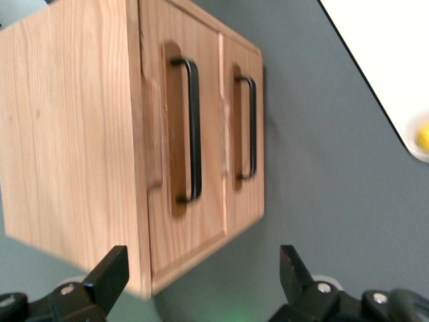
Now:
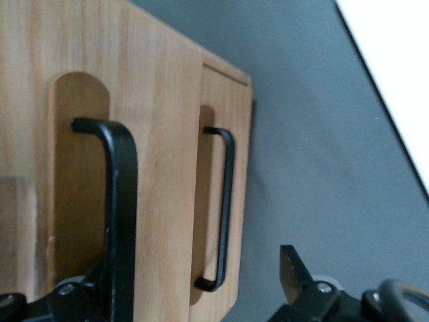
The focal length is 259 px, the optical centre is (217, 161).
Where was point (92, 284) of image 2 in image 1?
on the gripper
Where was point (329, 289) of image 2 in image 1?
on the gripper
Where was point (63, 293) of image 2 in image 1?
on the gripper
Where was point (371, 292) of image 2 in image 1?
on the gripper
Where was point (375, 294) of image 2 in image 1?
on the gripper
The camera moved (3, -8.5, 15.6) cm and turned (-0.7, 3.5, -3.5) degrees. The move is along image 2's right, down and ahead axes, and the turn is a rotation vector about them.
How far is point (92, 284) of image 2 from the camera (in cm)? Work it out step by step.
Match in image 1: it moves with the camera, so can't triangulate
Estimated depth ≈ 10.7 cm
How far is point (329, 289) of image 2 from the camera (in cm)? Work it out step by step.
Match in image 1: it moves with the camera, so can't triangulate
Estimated depth ≈ 9.4 cm
